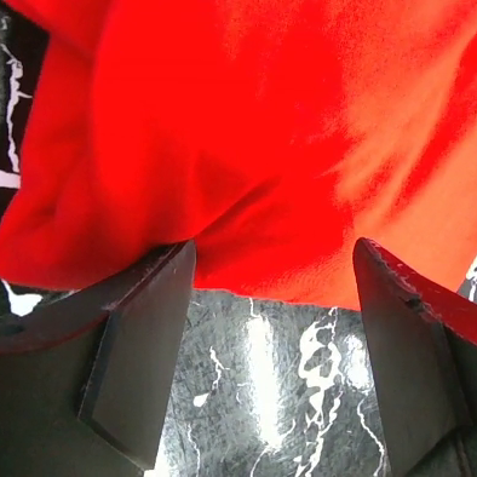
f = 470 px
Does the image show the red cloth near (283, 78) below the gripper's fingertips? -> no
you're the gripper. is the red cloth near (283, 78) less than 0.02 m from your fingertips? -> no
